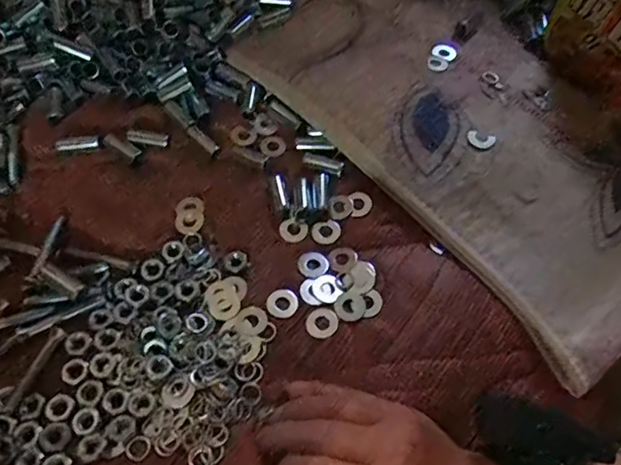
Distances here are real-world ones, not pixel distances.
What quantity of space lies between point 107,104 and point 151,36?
7.0 centimetres

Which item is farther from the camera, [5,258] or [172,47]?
[172,47]

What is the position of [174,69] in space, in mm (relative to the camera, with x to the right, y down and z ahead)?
(-115, -138, 456)

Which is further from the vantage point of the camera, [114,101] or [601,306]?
[114,101]

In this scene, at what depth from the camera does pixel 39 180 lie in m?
0.415

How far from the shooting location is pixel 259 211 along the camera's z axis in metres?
0.406

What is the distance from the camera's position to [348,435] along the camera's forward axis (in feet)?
0.971

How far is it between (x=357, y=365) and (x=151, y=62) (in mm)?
303

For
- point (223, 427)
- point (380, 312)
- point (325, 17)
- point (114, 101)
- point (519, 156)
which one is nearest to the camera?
point (223, 427)

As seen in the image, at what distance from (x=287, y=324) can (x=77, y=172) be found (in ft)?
0.679

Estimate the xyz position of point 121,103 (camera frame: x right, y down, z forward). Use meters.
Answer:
(-0.157, -0.107, 0.447)

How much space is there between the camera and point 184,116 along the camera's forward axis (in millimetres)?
445

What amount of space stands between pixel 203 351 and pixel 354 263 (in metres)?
0.121

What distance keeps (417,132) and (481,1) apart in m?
0.201

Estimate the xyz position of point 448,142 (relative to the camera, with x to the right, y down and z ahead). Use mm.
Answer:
(105, -69, 412)

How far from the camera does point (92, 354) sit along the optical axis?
1.139 ft

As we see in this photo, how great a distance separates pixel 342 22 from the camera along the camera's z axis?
487 millimetres

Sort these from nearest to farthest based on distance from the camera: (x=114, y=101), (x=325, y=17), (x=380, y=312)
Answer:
(x=380, y=312)
(x=114, y=101)
(x=325, y=17)

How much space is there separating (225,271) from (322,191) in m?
0.097

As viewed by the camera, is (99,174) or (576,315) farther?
(99,174)

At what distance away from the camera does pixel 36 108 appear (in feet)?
1.455

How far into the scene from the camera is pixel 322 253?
0.391 meters

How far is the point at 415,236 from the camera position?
0.393 metres
